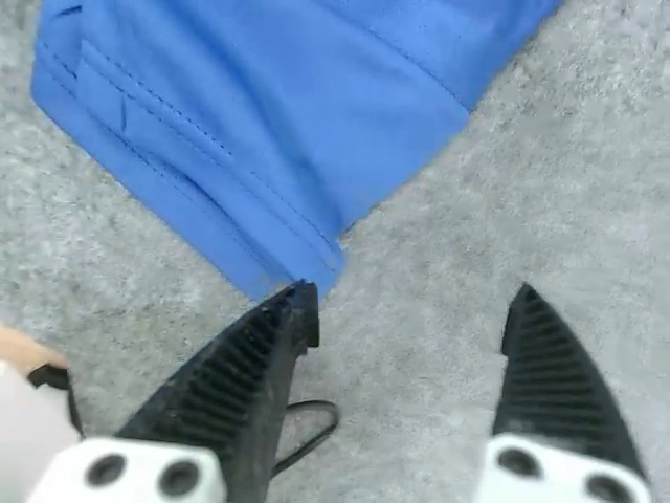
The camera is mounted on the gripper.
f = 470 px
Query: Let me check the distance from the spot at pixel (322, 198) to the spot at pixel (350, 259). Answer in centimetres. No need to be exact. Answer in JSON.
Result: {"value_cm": 3}
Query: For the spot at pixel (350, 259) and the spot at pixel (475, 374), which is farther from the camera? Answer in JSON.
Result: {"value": "spot at pixel (475, 374)"}
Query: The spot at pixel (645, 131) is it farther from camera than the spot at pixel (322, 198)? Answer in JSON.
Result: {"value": true}
